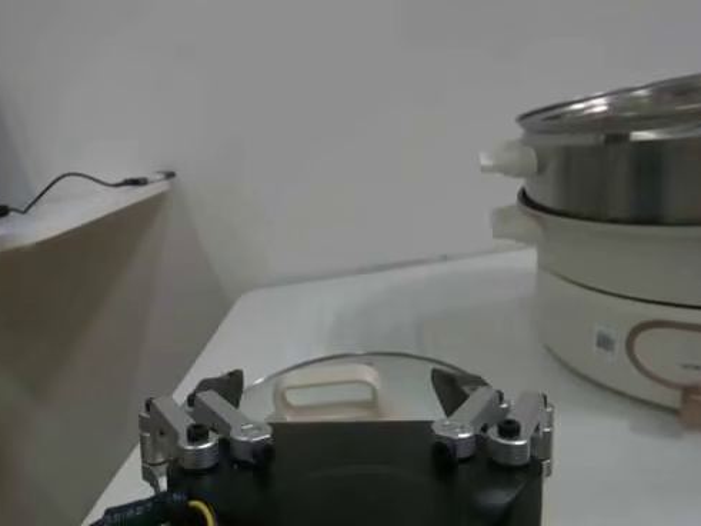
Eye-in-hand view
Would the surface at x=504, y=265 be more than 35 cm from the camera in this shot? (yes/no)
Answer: yes
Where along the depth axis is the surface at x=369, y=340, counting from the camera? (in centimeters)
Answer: 55.1
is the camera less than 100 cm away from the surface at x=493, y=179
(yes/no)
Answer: yes
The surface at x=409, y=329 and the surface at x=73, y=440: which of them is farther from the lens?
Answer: surface at x=73, y=440
